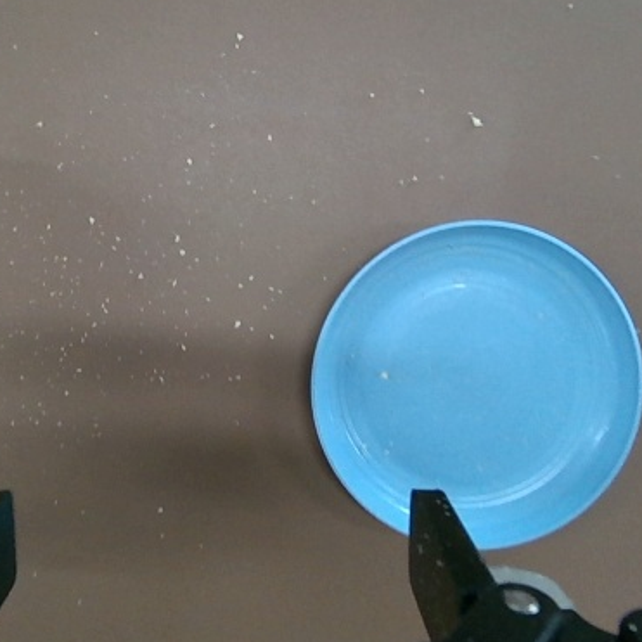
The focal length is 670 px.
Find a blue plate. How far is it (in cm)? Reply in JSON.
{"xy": [480, 360], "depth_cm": 41.4}
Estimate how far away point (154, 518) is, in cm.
42.4
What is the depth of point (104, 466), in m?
0.422
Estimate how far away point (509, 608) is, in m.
0.102
